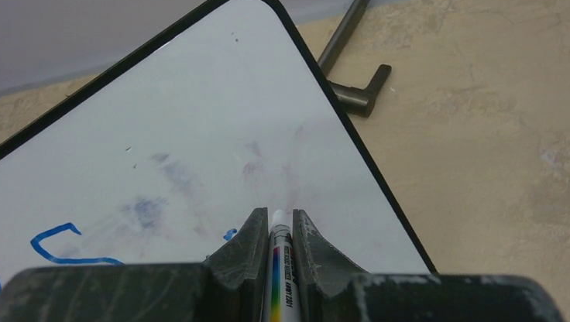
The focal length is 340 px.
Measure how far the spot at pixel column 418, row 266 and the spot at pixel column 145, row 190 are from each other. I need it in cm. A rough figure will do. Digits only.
21
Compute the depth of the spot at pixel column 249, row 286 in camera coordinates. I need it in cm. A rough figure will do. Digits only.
7
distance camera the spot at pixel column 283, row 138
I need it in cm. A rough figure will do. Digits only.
20
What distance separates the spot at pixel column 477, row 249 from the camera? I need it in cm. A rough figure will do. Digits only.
30
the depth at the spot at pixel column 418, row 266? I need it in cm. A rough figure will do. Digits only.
26
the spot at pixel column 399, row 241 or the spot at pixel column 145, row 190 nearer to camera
spot at pixel column 145, row 190
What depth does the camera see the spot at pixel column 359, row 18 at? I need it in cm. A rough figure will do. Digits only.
45
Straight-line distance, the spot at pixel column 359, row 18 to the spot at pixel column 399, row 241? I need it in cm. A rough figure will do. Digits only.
32
